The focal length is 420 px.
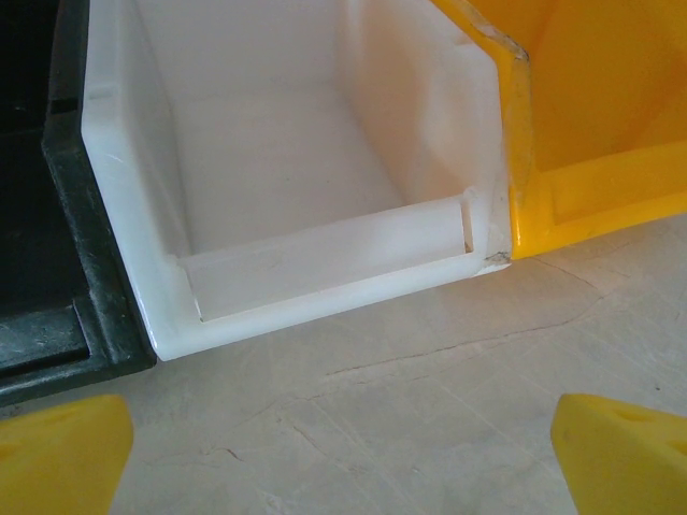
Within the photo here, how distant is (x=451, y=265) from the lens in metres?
0.14

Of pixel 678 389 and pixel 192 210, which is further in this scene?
pixel 192 210

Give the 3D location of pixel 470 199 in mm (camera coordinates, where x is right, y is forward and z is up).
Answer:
(42, 139, 19)

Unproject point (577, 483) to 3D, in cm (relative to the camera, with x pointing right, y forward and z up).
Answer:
(4.7, 8.5, -4.6)

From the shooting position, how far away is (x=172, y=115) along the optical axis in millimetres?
239

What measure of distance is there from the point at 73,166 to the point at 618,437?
133 mm

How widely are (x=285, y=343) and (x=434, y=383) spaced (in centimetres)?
5.6

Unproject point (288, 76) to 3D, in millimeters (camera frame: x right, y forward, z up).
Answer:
(-33, 254, 109)

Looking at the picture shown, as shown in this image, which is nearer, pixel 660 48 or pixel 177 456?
pixel 177 456

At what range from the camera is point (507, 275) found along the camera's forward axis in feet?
0.59

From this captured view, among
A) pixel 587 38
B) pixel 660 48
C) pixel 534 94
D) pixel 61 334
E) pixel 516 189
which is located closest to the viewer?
pixel 61 334

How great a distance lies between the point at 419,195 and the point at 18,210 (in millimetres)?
186

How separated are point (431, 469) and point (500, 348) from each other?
5.2 cm

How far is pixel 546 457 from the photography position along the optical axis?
0.14m

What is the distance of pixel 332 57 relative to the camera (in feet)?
0.82

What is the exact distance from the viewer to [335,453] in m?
0.14

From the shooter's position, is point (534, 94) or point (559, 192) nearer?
point (559, 192)

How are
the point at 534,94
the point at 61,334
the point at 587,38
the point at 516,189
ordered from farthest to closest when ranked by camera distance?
1. the point at 534,94
2. the point at 587,38
3. the point at 516,189
4. the point at 61,334

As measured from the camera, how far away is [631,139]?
0.689ft

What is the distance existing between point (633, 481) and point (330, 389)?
0.10 meters

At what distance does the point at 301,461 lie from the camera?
0.14 meters

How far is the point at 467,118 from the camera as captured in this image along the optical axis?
0.14m

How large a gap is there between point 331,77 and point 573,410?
233 mm
